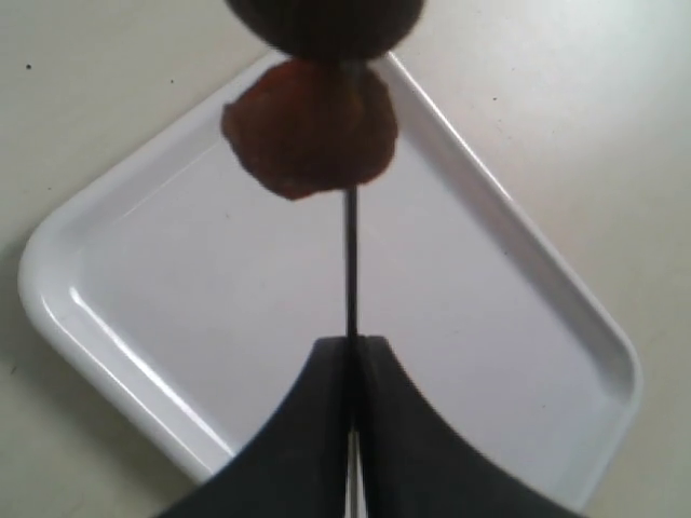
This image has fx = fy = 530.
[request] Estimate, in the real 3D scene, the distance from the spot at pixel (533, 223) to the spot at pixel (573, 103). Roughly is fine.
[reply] 0.09 m
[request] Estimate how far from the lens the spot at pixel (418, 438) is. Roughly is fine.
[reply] 0.08 m
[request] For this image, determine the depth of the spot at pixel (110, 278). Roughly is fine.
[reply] 0.20 m
